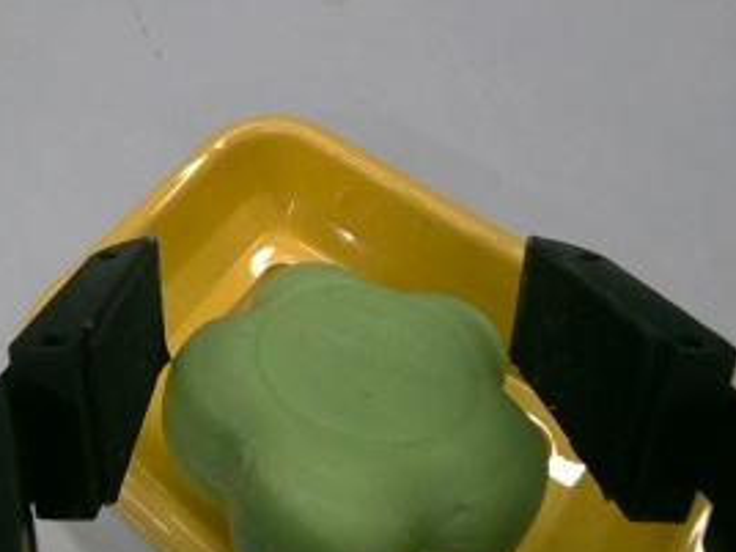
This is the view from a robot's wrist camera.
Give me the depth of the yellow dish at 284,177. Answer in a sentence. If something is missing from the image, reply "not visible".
The depth is 152 mm.

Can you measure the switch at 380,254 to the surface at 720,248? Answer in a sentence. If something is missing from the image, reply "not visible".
not visible

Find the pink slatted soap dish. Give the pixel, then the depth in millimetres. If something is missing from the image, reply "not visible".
not visible

